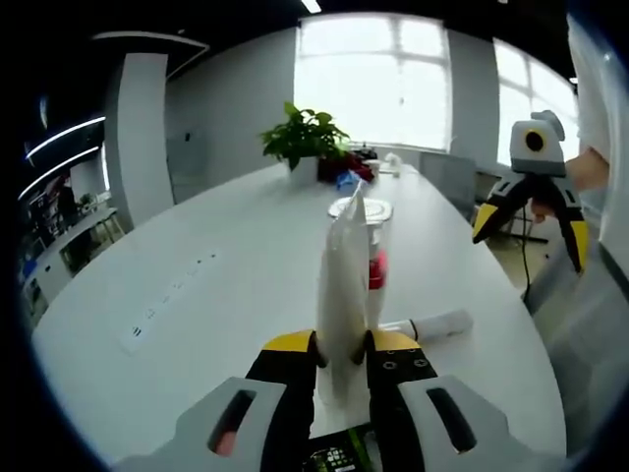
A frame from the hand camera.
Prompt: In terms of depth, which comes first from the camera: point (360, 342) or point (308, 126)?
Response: Point (360, 342)

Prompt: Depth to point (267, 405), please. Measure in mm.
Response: 48 mm

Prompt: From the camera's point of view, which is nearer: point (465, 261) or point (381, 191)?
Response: Point (465, 261)

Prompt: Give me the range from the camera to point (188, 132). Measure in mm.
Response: 2053 mm

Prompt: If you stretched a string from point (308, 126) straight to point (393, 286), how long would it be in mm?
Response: 758 mm

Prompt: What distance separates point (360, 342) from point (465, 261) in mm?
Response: 359 mm

